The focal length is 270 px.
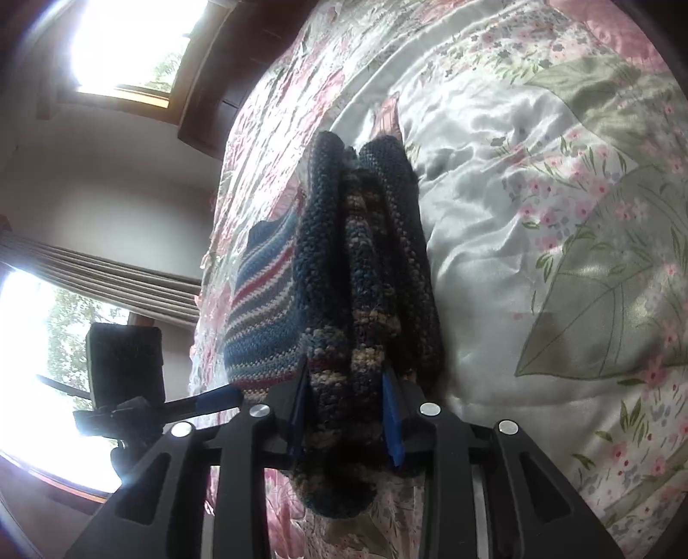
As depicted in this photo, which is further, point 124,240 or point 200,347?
point 124,240

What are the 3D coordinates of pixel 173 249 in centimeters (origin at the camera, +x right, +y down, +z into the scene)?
(-122.3, -31.1, 158.8)

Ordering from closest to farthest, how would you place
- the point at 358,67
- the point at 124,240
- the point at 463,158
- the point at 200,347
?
the point at 463,158 < the point at 358,67 < the point at 200,347 < the point at 124,240

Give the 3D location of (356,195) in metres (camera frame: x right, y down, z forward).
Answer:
(0.007, -0.055, 0.143)

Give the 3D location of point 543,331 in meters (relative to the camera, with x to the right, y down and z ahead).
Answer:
(0.071, 0.014, 0.073)

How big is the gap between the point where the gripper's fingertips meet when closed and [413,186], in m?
0.113

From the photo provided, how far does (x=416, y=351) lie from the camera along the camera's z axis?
0.116 m

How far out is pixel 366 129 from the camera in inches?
9.42

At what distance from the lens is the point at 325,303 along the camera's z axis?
0.377ft

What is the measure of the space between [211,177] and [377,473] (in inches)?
88.29

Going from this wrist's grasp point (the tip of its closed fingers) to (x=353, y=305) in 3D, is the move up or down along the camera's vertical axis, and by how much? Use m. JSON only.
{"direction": "up", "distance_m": 0.031}

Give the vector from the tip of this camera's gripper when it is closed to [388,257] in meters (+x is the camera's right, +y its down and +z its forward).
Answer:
(0.022, -0.055, 0.004)

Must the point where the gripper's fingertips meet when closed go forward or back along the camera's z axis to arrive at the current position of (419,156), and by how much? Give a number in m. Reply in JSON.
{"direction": "forward", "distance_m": 0.022}

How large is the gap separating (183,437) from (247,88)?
1.754m

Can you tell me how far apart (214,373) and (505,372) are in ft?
2.421

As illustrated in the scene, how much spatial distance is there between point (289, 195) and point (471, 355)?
396mm

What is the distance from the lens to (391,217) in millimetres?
140

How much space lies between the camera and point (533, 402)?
0.228 feet

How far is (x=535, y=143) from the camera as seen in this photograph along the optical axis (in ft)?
0.264

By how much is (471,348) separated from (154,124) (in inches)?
90.47

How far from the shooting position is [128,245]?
4.450ft

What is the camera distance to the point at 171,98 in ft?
3.820

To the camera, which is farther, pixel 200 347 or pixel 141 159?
pixel 141 159

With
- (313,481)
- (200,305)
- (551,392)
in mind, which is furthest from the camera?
(200,305)

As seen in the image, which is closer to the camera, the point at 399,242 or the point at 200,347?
the point at 399,242

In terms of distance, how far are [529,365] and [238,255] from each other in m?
0.725

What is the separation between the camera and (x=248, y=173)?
893 millimetres
